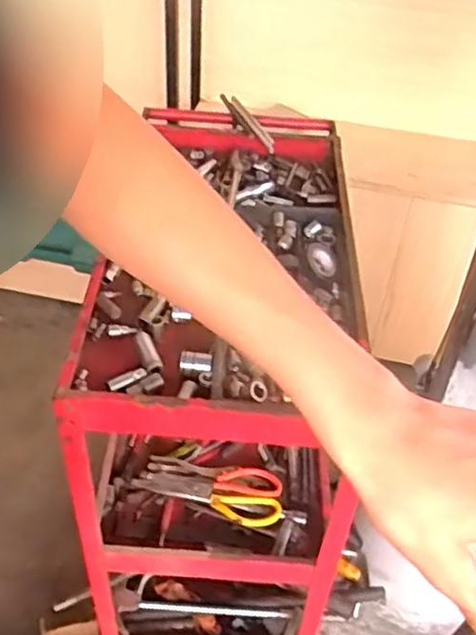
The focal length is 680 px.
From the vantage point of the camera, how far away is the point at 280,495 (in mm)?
1083

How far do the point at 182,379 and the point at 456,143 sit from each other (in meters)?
1.19

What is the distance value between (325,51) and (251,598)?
4.126ft

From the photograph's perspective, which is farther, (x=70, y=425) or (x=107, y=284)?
(x=107, y=284)

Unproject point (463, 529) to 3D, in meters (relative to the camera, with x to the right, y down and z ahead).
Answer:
(0.104, 0.099, 0.310)

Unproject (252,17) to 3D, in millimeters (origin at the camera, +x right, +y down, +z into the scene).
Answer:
(32, -713, 1692)

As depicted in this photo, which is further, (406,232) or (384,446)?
(406,232)

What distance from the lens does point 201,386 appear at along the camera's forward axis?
811mm

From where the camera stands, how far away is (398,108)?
177.4 cm

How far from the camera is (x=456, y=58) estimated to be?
5.358 ft

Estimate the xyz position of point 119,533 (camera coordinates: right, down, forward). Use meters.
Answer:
(-0.185, 0.338, 1.032)

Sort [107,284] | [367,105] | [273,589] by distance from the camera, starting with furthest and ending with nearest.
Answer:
[367,105], [273,589], [107,284]

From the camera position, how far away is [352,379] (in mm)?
335

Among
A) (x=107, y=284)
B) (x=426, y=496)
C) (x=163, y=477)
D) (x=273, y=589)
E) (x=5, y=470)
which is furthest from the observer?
(x=5, y=470)

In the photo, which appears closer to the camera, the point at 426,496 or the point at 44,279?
the point at 426,496

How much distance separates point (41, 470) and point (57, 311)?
0.56 meters

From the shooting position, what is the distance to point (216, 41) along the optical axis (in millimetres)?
1805

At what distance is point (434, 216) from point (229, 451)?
787 mm

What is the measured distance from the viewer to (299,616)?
118.3 centimetres

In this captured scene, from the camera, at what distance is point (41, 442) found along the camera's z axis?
5.396ft

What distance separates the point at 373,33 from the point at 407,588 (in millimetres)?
1218

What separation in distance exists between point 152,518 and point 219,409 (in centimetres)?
39.3

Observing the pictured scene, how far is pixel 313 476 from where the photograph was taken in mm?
1100
